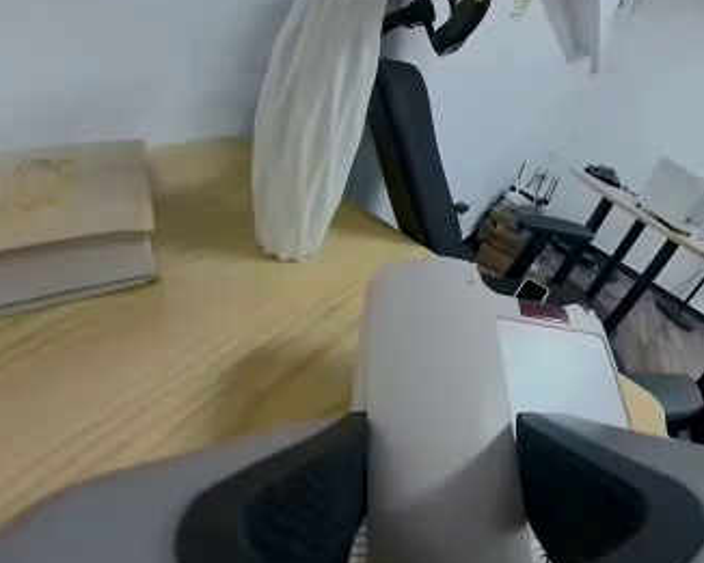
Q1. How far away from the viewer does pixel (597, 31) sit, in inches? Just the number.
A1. 44.0

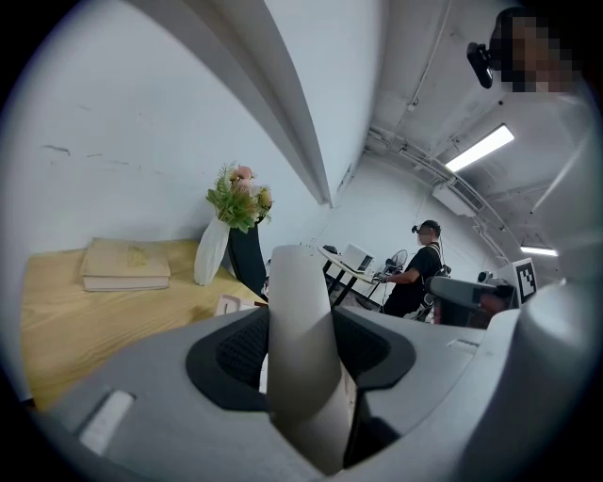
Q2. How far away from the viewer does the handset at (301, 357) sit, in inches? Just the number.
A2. 3.3

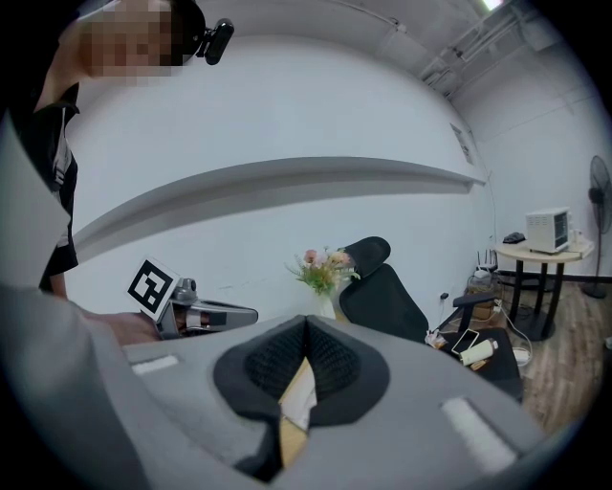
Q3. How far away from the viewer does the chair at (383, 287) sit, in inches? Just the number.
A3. 28.0

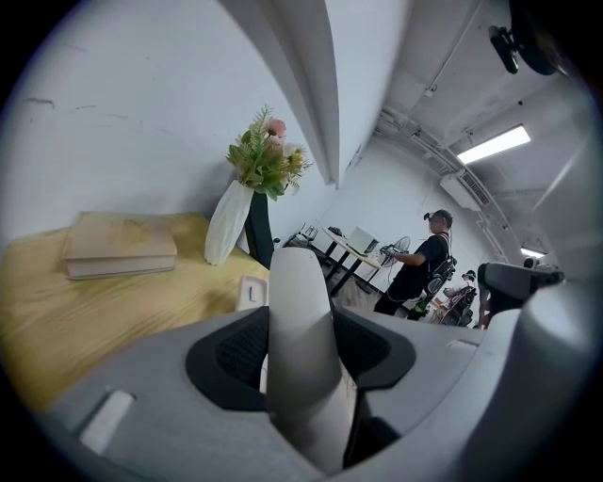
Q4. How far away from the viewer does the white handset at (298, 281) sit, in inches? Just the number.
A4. 4.5

